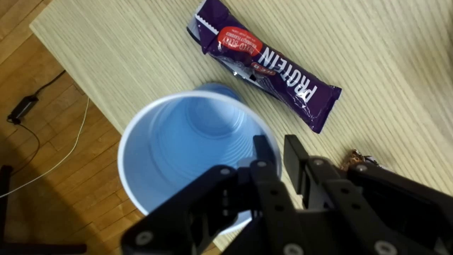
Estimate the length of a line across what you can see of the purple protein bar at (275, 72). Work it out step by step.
Physical size ≈ 13.7 cm
Opposite edges: (194, 14), (329, 112)
Size in pixels = √((329 - 194)² + (112 - 14)²) = 167 px
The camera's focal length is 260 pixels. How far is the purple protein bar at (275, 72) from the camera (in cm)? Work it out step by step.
Depth = focal length · physical size / size in pixels = 260 · 13.7 / 167 = 21.3 cm
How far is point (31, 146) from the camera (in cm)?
121.9
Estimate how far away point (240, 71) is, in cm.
22.9
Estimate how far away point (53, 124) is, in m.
1.168
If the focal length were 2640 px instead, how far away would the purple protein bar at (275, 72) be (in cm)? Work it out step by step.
Depth = focal length · physical size / size in pixels = 2640 · 13.7 / 167 = 216.6 cm
